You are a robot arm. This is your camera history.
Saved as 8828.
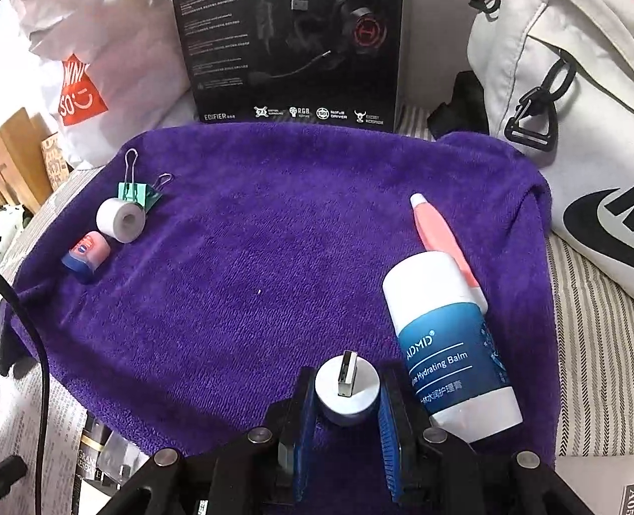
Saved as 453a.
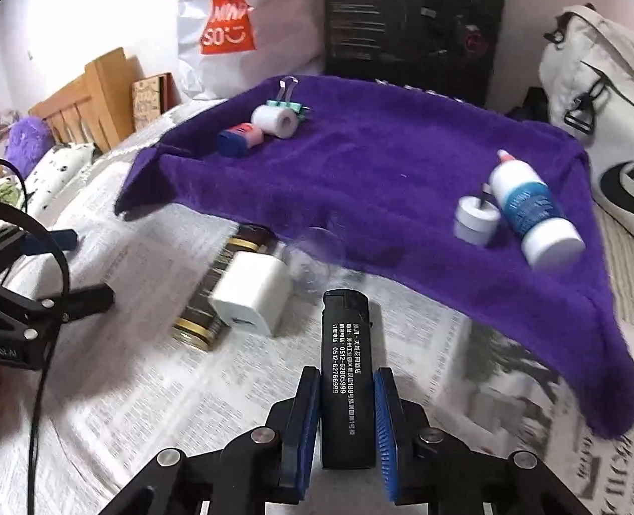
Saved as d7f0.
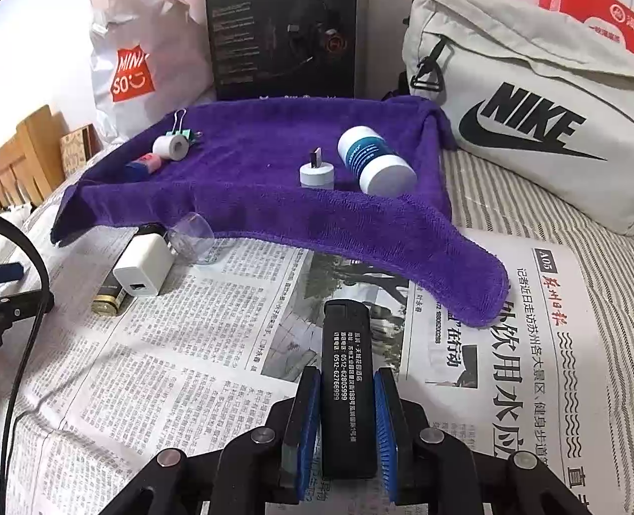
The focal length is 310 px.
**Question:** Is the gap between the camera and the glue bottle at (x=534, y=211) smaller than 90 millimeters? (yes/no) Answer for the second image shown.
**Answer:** No

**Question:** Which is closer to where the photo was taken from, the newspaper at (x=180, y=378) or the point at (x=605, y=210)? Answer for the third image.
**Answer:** The newspaper at (x=180, y=378) sits closer.

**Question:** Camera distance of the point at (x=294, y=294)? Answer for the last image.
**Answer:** The camera is 160 millimeters from the point at (x=294, y=294).

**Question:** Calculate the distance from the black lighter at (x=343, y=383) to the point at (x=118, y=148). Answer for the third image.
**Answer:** It's about 348 millimeters.

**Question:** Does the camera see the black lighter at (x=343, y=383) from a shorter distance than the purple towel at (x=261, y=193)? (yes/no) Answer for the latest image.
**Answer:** Yes

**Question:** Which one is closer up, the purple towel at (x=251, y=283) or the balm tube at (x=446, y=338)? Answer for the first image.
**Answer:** The balm tube, it seems.

